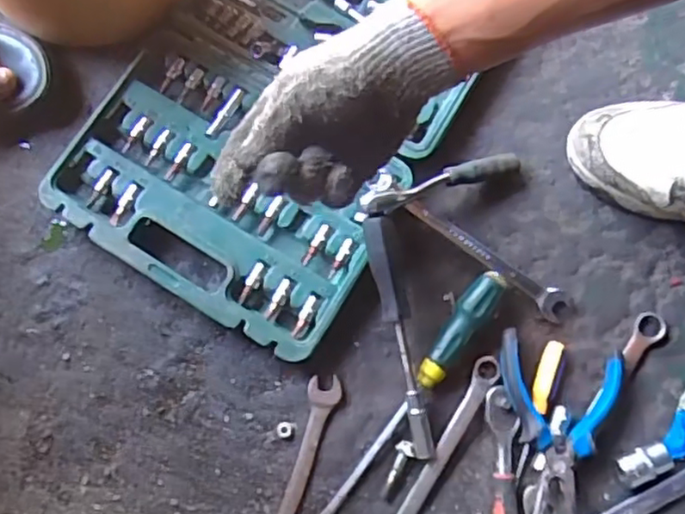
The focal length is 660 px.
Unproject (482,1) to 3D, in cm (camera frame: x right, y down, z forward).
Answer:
(8.3, -15.2, 37.9)

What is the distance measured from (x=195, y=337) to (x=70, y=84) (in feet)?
0.89

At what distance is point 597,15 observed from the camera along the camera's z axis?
383 millimetres

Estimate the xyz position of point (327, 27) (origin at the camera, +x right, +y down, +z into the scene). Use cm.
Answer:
(-1.4, -21.2, 58.6)

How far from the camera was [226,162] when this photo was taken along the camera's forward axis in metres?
0.42

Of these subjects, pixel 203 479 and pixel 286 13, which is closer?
pixel 203 479

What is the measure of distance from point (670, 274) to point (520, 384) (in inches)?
6.51

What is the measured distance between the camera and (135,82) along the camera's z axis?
22.46 inches

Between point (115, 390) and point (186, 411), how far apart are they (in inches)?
2.45

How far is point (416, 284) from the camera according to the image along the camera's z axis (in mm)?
561

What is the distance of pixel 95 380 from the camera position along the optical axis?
552mm

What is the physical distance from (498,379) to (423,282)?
96mm

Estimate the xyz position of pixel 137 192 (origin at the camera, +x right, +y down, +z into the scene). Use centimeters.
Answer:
(-17.6, -5.6, 55.2)

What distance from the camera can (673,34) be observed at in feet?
1.97

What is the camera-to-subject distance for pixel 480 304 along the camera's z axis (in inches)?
20.90

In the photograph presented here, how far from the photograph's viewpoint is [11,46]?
59.1 cm

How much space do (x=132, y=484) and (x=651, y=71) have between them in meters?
0.58

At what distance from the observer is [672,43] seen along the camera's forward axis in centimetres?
60.2

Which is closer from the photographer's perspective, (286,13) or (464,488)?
(464,488)

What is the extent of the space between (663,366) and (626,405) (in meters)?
0.04
